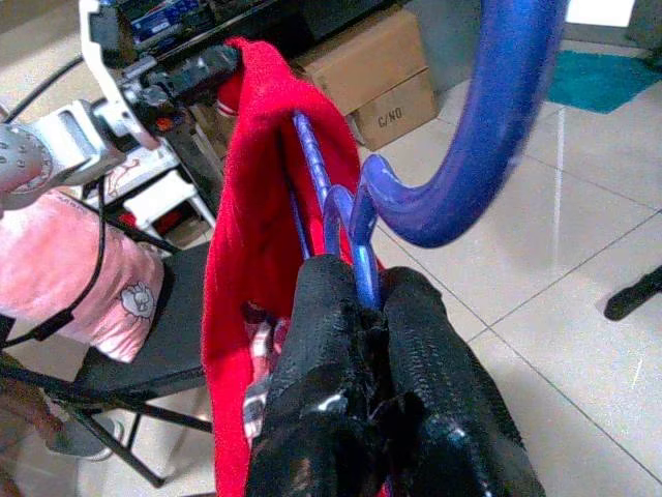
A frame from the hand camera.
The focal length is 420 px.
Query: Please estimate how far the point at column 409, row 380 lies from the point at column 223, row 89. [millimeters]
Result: 346 millimeters
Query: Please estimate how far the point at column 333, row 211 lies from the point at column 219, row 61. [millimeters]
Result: 288 millimeters
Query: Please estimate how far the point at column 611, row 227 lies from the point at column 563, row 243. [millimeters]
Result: 116 millimeters
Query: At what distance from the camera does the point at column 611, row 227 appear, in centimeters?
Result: 101.4 centimeters
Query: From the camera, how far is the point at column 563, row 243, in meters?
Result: 1.037 meters
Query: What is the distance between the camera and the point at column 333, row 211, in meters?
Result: 0.108 meters
